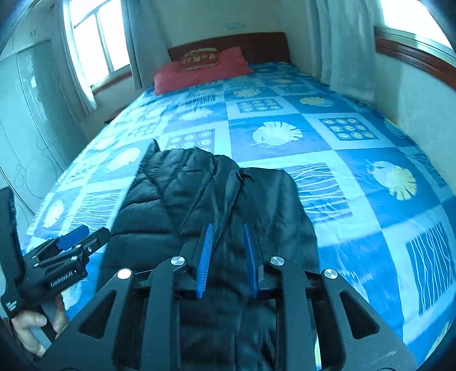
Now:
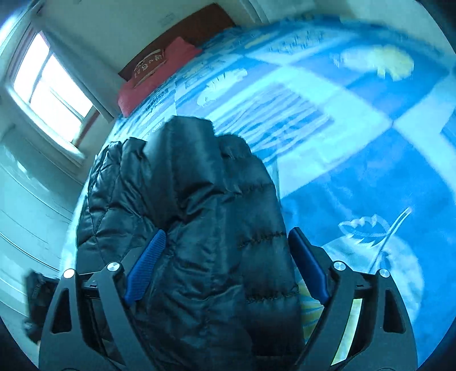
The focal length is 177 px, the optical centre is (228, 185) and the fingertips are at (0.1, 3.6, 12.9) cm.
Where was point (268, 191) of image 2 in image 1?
[313, 241]
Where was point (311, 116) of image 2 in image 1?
[341, 205]
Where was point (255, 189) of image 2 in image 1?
[306, 237]
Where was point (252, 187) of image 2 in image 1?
[305, 235]
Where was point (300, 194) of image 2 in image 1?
[323, 249]
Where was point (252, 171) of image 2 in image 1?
[306, 226]
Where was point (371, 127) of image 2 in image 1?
[369, 227]
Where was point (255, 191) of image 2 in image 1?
[306, 238]
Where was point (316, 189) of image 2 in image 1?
[331, 250]
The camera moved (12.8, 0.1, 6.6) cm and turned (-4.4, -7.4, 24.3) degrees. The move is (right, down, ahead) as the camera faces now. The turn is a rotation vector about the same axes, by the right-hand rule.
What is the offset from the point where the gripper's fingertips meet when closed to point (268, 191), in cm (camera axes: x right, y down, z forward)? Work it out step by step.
Match in image 1: (313, 241)
Lens distortion: too large to triangulate
Estimated depth ≈ 11.9 cm
Right of the camera = (x - centre x) · depth / focal length = (268 - 228) · 11.9 / 177 = 2.7 cm
Down from the camera = (y - centre y) · depth / focal length = (191 - 185) · 11.9 / 177 = 0.4 cm
Offset = (right, down, depth) - fingertips = (2.7, 0.4, 11.9) - (0.1, 3.6, 12.9) = (2.6, -3.2, -1.0) cm
Between the fingers? no
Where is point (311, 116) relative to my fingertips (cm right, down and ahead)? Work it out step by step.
Match in image 1: (341, 205)
Lens distortion: too large to triangulate
Estimated depth ≈ 16.3 cm
Right of the camera ≈ 8.8 cm
Down from the camera ≈ -7.3 cm
Offset = (right, down, depth) - fingertips = (8.8, -7.3, 16.3) - (0.1, 3.6, 12.9) = (8.7, -10.9, 3.4) cm
Between the fingers? no
